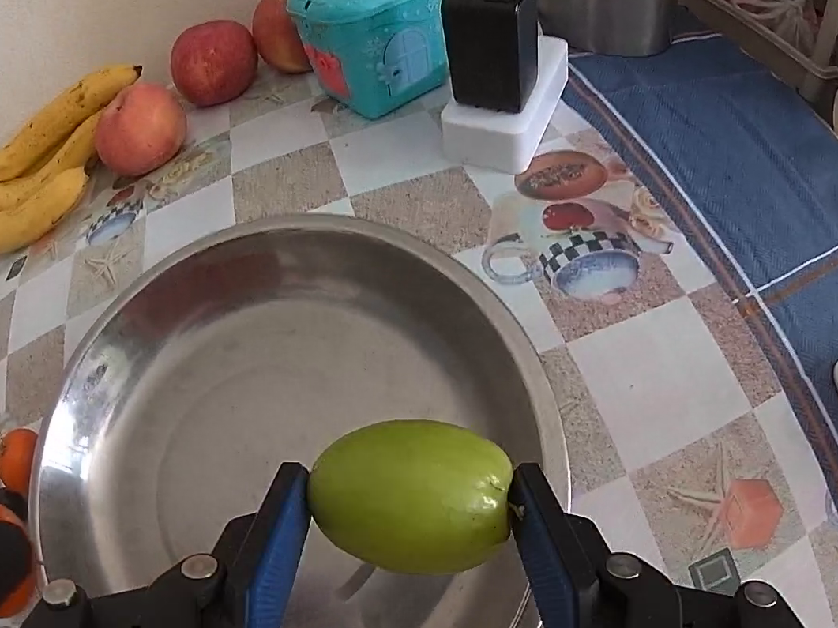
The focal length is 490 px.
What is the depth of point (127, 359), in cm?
21.9
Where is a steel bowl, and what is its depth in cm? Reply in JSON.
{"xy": [278, 336], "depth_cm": 22.5}
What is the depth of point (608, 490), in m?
0.170
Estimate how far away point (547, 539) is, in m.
0.087
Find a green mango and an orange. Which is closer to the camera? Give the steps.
Green mango: at (414, 497), depth ≈ 10.5 cm
Orange: at (14, 454), depth ≈ 19.2 cm
Comparison: 10.5 < 19.2
Closer to the camera: green mango
